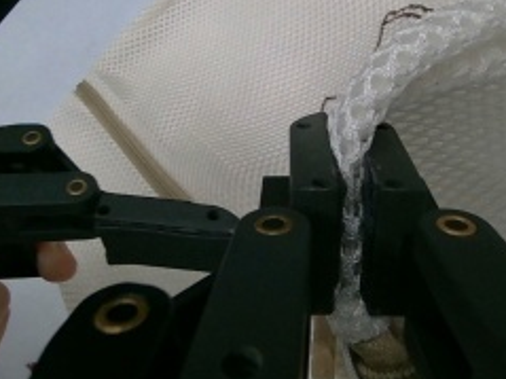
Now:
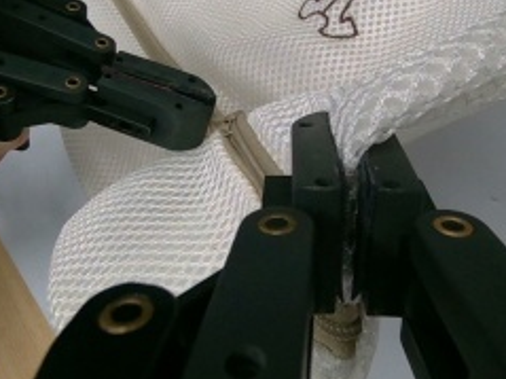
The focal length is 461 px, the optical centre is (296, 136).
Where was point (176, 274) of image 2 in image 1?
out of view
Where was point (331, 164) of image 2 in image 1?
on the gripper
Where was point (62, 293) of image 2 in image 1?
out of view
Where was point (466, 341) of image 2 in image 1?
on the gripper
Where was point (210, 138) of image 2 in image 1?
hidden
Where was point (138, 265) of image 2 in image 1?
out of view
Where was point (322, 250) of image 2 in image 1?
on the gripper
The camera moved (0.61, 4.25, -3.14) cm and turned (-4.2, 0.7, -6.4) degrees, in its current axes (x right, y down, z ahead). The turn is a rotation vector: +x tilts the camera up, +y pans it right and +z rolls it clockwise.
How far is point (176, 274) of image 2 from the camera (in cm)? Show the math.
Match in image 1: out of view, so can't triangulate
Depth ≈ 13.8 cm
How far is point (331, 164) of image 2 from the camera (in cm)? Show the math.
Match in image 1: it moves with the camera, so can't triangulate
Depth ≈ 9.0 cm
